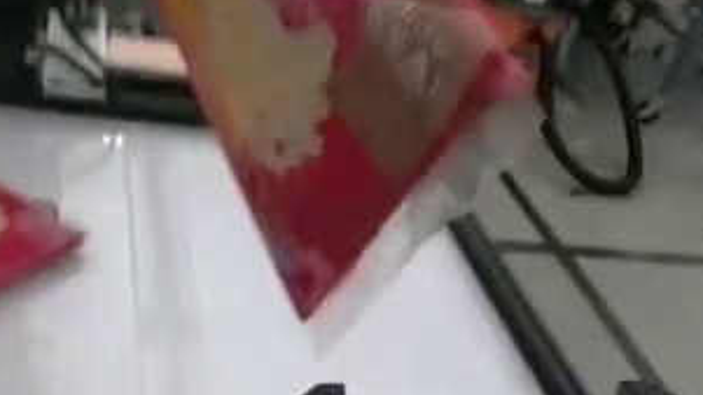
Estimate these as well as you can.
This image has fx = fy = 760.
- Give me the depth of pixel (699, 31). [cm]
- 354.9 centimeters
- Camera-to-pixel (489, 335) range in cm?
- 53.1 centimeters
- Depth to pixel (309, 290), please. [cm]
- 20.5 centimeters
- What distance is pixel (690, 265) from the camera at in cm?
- 240.9 centimeters
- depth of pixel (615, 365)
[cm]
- 185.5 centimeters
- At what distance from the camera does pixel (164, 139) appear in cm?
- 64.5 centimeters
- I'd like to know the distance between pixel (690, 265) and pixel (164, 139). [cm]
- 218.9 centimeters
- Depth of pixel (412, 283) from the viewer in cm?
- 56.0 centimeters
